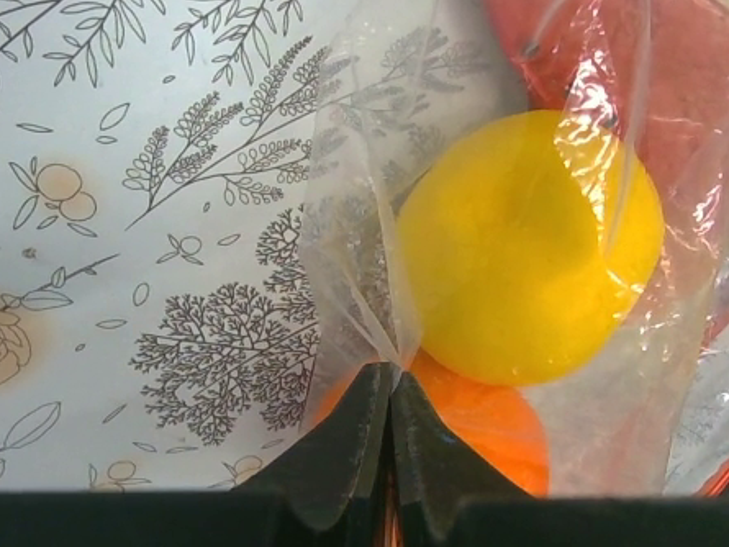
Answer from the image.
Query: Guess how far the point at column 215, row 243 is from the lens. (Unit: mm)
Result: Seen from the camera, the point at column 215, row 243 lies at a depth of 187mm.
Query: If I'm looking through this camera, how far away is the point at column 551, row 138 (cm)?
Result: The point at column 551, row 138 lies at roughly 16.1cm from the camera.
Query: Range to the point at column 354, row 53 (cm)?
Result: Along the camera's viewing axis, the point at column 354, row 53 is 17.7cm out.
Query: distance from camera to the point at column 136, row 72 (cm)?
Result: In this image, the depth of the point at column 136, row 72 is roughly 16.1cm.
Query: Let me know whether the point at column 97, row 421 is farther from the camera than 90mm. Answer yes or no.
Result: yes
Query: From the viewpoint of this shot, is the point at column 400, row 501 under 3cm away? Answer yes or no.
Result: no
